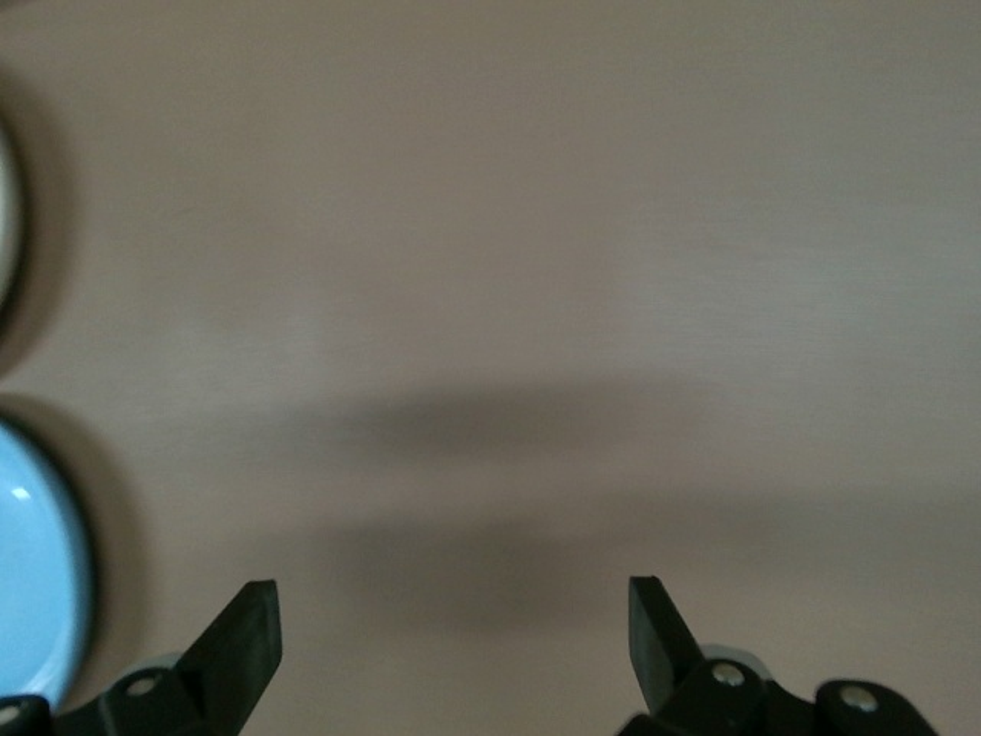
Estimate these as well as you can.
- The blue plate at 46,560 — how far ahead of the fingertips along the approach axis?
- 12.5 cm.
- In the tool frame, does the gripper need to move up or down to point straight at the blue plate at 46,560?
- Down.
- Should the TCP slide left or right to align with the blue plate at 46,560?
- Left.
